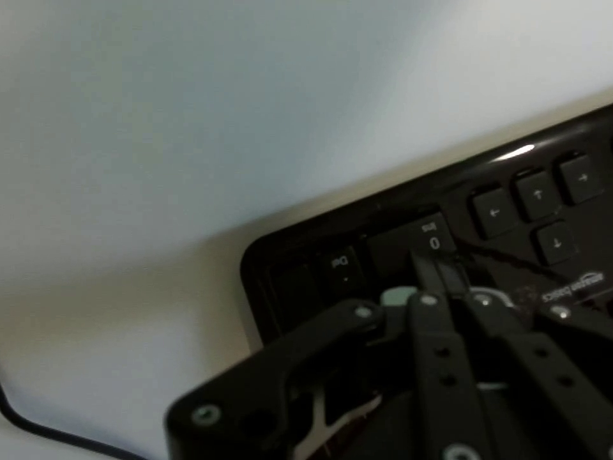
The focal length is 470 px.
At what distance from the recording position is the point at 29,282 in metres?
0.201

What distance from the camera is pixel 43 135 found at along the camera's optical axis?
0.199 meters

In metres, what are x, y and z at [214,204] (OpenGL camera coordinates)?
(-0.038, 0.011, -0.199)

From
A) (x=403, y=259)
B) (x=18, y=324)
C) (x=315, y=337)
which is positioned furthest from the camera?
(x=18, y=324)

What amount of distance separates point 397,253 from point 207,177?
0.084m

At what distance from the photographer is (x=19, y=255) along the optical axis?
200mm

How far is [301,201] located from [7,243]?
0.396 feet

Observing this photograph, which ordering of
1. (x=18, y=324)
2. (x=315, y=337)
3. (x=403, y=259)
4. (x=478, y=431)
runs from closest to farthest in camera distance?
(x=478, y=431), (x=315, y=337), (x=403, y=259), (x=18, y=324)

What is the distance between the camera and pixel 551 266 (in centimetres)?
18.0

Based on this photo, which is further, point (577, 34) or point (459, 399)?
point (577, 34)

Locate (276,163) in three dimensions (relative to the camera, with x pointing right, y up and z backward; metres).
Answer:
(-0.012, 0.028, -0.198)

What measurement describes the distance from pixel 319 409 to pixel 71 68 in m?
0.170

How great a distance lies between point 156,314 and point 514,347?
0.489 feet

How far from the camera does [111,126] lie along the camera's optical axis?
7.80 inches

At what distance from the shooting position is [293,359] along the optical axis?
0.102m

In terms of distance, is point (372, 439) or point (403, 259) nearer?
point (372, 439)

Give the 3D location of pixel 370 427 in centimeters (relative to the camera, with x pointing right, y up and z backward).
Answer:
(1.2, -3.6, -8.5)

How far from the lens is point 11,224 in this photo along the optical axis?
200 mm

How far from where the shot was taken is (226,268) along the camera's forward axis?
7.85 inches

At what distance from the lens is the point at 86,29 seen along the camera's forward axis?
0.197 meters

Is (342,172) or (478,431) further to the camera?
(342,172)

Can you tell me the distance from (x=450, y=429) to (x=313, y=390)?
0.037 m

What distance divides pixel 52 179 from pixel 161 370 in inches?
3.56
